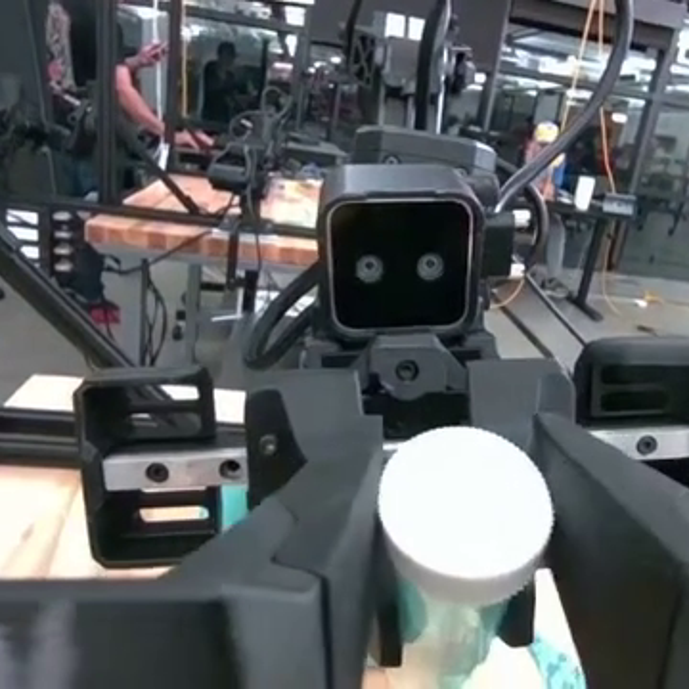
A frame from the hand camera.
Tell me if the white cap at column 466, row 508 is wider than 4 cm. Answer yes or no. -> No.
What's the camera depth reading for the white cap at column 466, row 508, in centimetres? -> About 8.9 cm.
